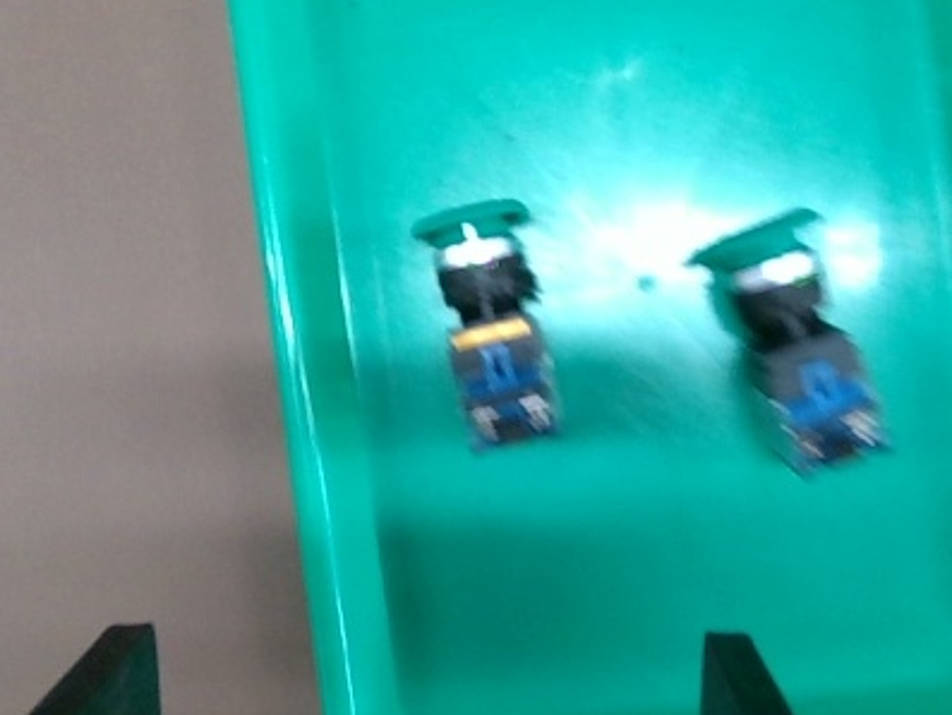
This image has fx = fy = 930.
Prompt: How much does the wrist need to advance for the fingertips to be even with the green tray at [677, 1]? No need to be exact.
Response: 0.17 m

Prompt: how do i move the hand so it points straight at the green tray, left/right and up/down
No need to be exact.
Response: 0.07 m right, then 0.15 m up

